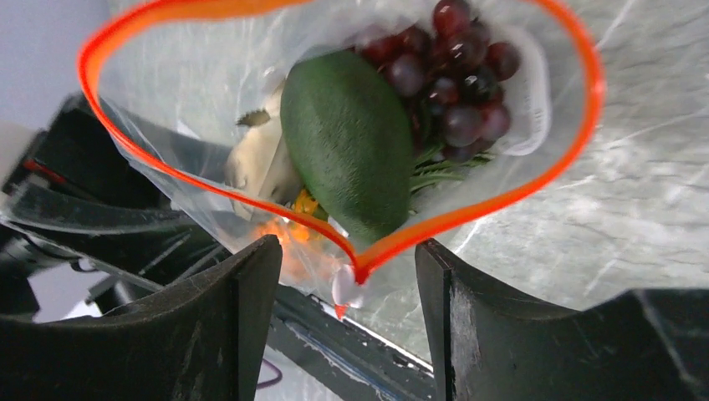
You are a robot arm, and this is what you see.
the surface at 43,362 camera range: 1.6 inches
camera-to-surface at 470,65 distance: 7.1 inches
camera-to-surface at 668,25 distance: 6.6 inches
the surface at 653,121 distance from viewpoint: 7.1 inches
